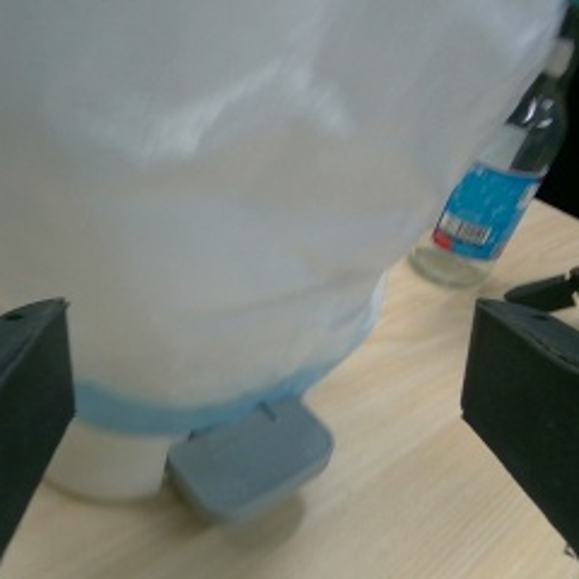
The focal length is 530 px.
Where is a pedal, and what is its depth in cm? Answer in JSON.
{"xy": [249, 457], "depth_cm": 21.4}
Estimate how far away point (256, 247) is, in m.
0.137
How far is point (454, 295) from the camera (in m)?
0.397
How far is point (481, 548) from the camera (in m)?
0.236
